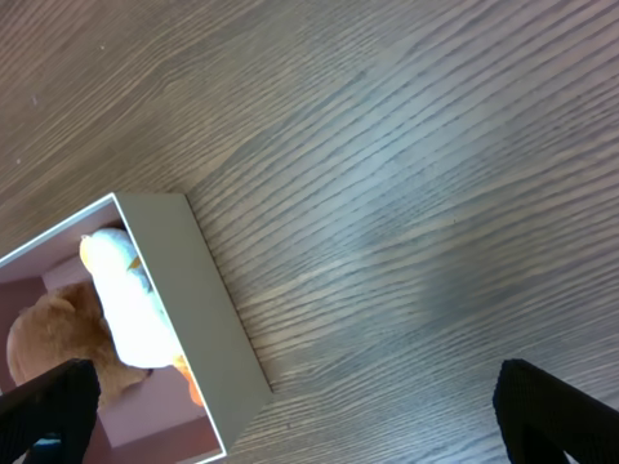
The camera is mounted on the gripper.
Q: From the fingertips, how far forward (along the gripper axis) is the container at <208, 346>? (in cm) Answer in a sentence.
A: It's 16.8 centimeters.
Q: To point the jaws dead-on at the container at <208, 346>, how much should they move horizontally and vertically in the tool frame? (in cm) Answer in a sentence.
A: It's 6.0 centimeters to the left and 13.1 centimeters down in the gripper's frame.
